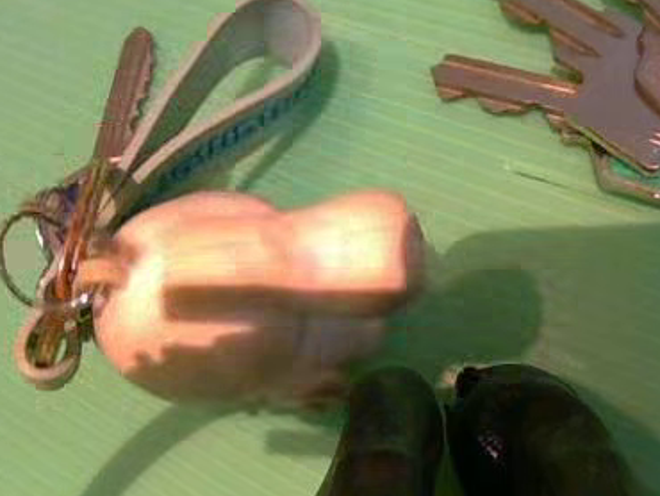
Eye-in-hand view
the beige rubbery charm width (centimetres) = 3.9
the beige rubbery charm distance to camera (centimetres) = 9.2
